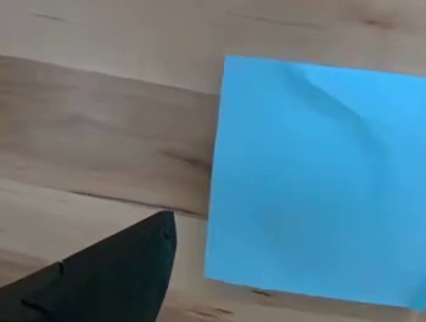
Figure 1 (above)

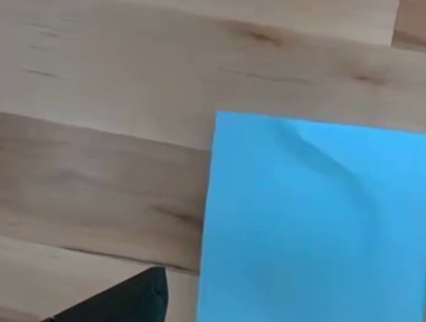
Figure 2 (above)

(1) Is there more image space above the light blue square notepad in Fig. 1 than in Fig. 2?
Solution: No
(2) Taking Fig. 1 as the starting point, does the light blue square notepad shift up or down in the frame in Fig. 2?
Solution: Down
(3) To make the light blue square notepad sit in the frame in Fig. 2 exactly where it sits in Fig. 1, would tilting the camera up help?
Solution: No
